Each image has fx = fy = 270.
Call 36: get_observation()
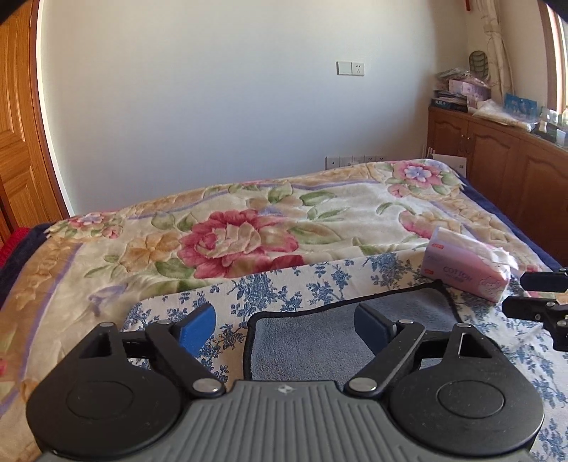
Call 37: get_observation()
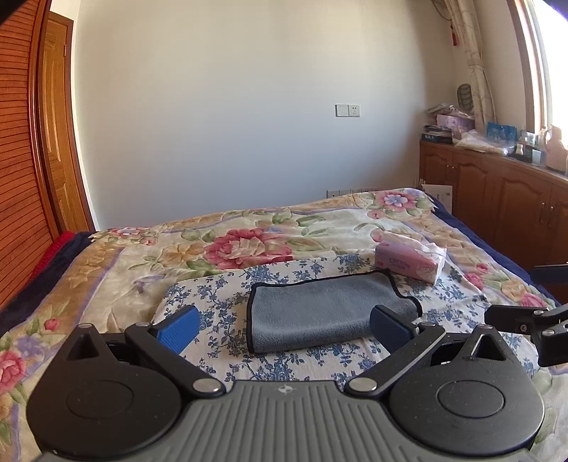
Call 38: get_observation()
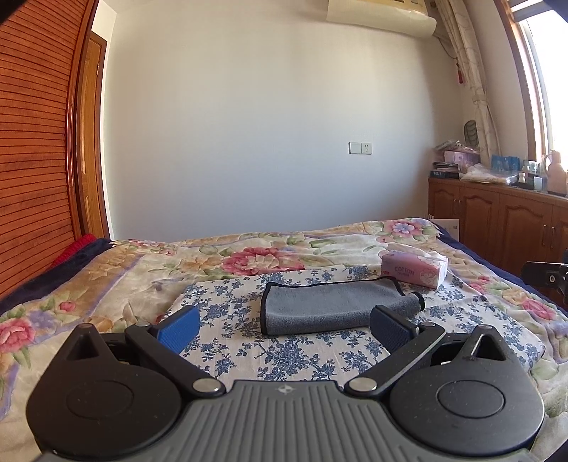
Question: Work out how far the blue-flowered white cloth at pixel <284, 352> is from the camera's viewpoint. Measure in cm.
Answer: About 38.3 cm

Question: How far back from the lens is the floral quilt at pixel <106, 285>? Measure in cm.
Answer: About 61.7 cm

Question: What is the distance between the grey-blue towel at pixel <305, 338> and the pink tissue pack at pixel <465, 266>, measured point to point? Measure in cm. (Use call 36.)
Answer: About 27.0 cm

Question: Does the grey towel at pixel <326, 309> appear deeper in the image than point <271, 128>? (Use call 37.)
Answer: Nope

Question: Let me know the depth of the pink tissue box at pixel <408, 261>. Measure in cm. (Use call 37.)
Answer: About 53.9 cm

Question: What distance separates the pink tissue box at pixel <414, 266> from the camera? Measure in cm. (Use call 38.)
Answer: About 57.3 cm

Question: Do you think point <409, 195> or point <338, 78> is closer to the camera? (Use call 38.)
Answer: Point <338, 78>

